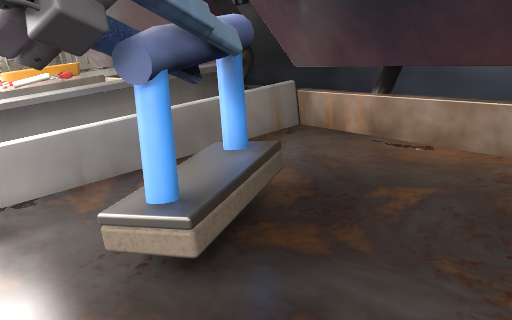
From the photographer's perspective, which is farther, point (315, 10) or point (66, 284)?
point (315, 10)

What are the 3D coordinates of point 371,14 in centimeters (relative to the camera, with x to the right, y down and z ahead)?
(13.0, -16.4, 50.6)

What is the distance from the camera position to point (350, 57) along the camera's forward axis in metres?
0.596

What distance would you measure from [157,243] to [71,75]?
70.28 inches

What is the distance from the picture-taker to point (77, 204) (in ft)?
1.686

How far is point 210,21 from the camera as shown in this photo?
1.138 ft

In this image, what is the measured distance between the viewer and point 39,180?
55.6cm

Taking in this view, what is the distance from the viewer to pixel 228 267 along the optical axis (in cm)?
33.4

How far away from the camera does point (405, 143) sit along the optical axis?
58.1cm

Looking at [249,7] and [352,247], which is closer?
[352,247]

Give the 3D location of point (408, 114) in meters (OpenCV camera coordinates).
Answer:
(0.197, -0.059, 0.579)

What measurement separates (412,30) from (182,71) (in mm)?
259

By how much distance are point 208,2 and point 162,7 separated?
0.588 metres

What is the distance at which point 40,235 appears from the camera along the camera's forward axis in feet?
1.441

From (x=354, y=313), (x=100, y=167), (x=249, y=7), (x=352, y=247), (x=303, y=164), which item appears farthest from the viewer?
(x=249, y=7)

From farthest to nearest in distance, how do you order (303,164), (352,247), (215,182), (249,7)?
1. (249,7)
2. (303,164)
3. (215,182)
4. (352,247)

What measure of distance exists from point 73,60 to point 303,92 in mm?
2515

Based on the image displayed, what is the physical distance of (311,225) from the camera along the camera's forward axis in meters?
0.384

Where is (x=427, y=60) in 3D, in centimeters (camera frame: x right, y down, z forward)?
(19.4, -11.2, 50.6)

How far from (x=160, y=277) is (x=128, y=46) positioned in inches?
6.58

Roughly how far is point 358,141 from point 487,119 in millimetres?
170

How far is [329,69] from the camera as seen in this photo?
3.761 feet
